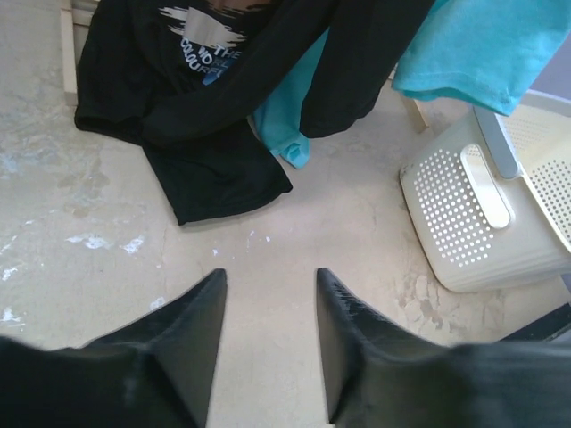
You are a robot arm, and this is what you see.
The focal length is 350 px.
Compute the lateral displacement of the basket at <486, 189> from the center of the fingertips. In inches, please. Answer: right: 10 in
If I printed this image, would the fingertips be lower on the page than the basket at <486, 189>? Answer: yes
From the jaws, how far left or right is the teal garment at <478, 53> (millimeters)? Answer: right: 170 mm
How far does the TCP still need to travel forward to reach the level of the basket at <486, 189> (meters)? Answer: 0.24 m
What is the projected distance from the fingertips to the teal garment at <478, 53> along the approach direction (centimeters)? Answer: 22 cm
